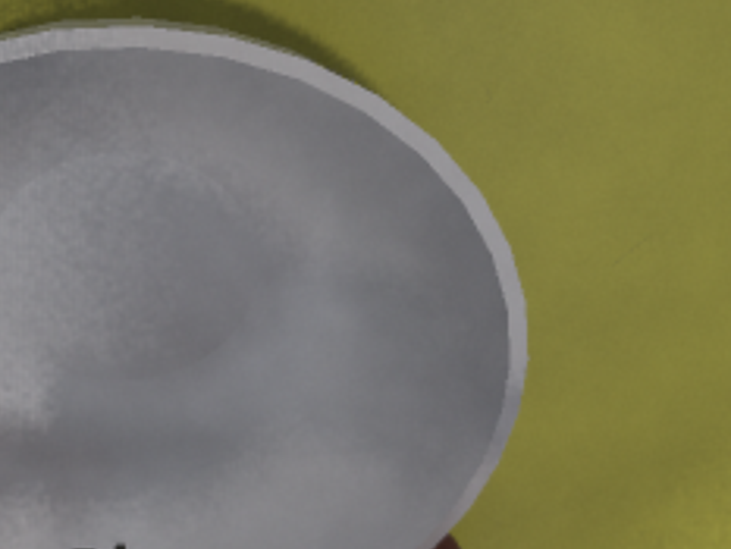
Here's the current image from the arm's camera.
- In the actual world, the bowl @ x=114, y=340 is how far from the point at x=469, y=387? [centimeters] Round it.
- 7 cm.
- I'd like the distance from the camera to the bowl @ x=114, y=340. [centimeters] Round it.
- 23 cm.
- the point at x=720, y=437 further than 40 cm from cam
- No.
- How far into the scene is the point at x=469, y=387, counting from the camera? [centimeters] Round it.
- 21 cm.
- how far the point at x=400, y=73 from the point at x=268, y=497
[centimeters] Round it.
- 9 cm.
